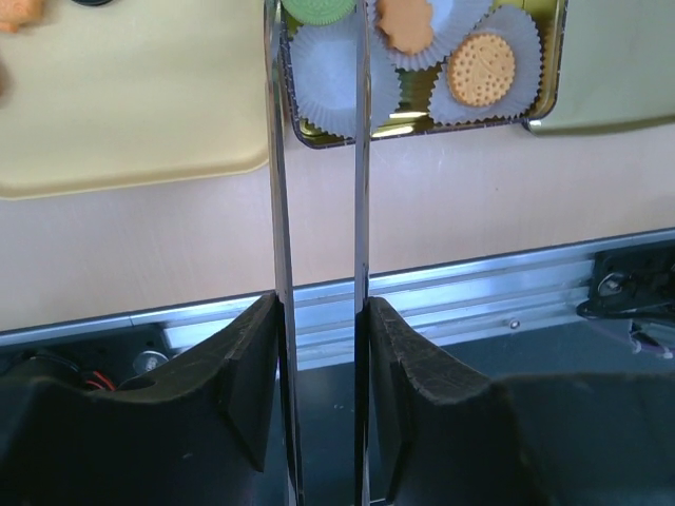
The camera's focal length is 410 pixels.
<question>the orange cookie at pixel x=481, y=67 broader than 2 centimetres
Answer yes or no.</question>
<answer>yes</answer>
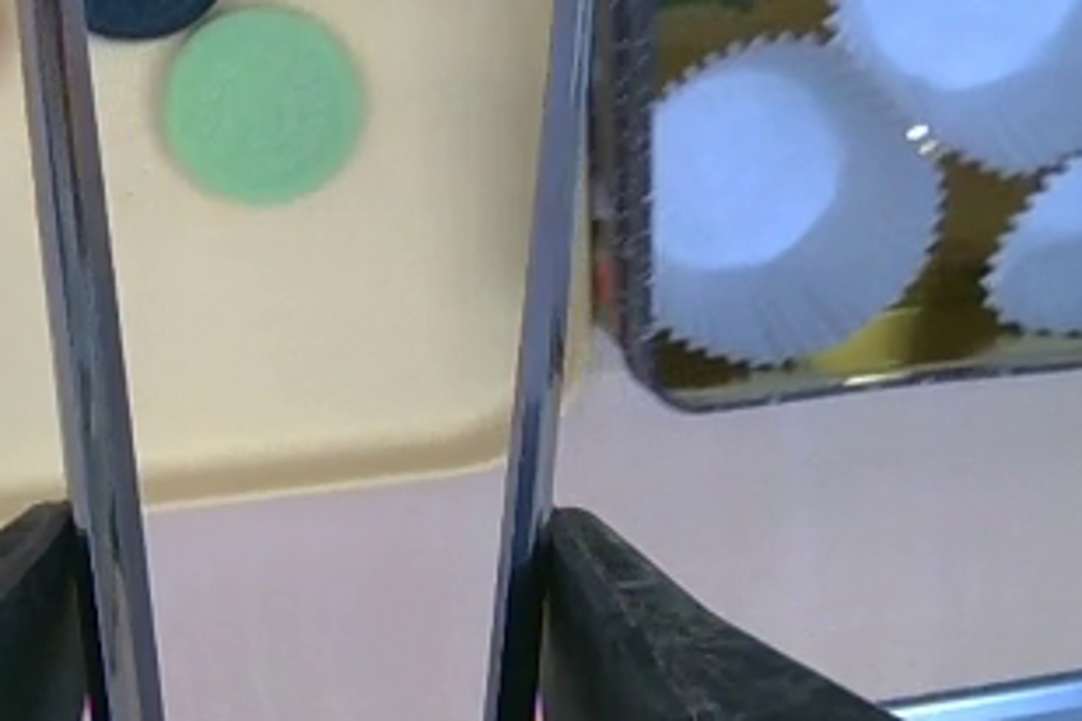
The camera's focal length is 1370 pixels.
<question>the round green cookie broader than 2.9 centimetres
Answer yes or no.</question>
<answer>yes</answer>
